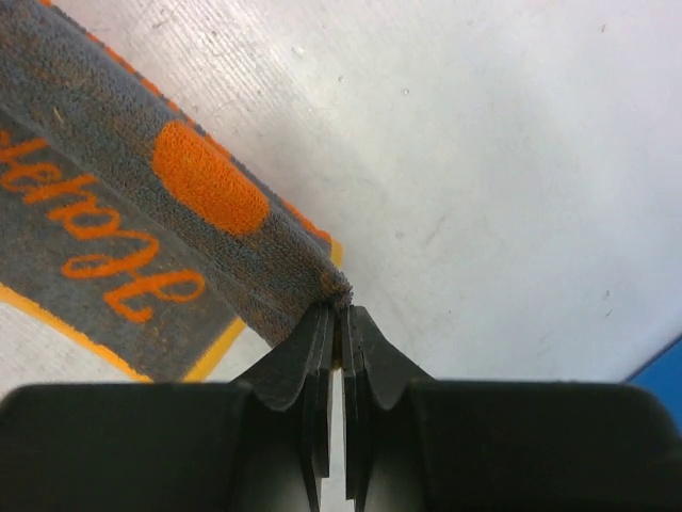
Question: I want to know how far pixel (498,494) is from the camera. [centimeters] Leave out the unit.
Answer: 2.8

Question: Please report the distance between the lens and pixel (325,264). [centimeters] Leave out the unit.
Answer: 13.6

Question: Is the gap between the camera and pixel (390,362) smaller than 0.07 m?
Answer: No.

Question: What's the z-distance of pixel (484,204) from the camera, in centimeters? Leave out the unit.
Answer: 27.0

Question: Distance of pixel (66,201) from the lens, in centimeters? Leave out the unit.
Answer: 22.2

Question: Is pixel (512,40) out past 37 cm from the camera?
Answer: No.

